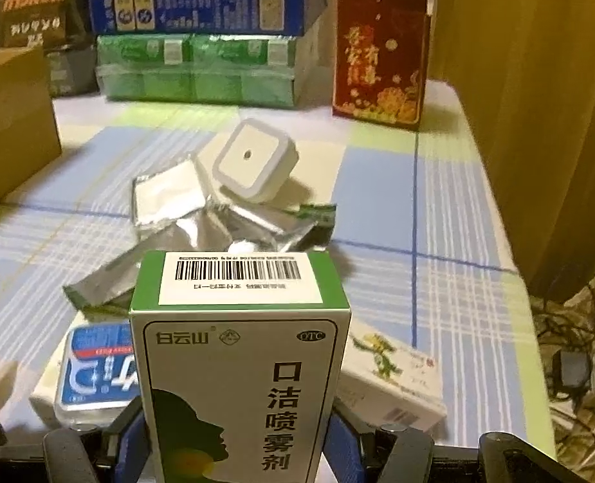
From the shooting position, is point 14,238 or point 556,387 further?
point 556,387

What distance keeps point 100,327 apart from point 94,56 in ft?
1.72

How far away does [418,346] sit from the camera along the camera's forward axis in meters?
0.30

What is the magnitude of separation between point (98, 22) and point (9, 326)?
44.8 centimetres

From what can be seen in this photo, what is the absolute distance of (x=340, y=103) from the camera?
568 millimetres

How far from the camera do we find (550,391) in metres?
0.63

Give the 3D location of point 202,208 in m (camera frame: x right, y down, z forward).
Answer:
(-0.065, -0.023, 0.326)

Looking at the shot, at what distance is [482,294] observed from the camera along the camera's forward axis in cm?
34.3

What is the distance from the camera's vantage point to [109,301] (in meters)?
0.26

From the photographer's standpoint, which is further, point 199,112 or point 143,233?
point 199,112

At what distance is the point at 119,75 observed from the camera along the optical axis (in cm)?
59.1

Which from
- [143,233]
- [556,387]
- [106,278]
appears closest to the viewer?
[106,278]

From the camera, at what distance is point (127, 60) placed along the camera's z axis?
575 mm

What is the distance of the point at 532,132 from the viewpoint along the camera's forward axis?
2.462ft

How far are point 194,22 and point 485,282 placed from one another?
1.456ft

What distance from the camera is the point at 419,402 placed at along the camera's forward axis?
0.738ft

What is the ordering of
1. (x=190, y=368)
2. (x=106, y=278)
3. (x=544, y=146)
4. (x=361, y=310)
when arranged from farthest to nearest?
(x=544, y=146)
(x=361, y=310)
(x=106, y=278)
(x=190, y=368)

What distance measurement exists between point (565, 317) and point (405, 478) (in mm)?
860

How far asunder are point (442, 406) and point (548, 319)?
673 millimetres

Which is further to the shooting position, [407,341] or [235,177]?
[235,177]

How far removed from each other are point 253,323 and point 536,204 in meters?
0.87

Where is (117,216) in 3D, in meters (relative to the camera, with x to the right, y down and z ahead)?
(-0.157, -0.024, 0.401)

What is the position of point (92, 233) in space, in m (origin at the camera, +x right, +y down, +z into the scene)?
(-0.172, -0.009, 0.381)
